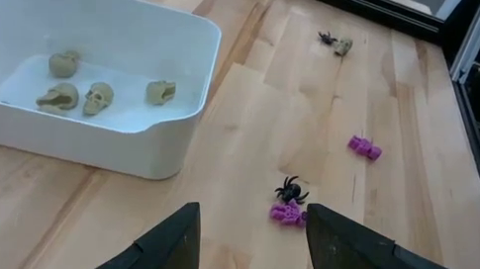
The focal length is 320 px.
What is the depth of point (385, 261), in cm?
6.6
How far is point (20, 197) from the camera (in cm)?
23.4
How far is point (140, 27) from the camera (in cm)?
29.9
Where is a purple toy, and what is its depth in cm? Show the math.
Location: (285, 211)
Endpoints: (287, 225), (290, 200)
Apparent size = √((290 - 287)² + (225 - 200)²) = 25 px
Real size ≈ 2.2 cm
Distance from the camera = focal length × real size / apparent size = 320 × 2.2 / 25 = 28.2 cm
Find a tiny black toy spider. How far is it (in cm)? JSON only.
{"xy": [289, 192], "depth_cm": 28.5}
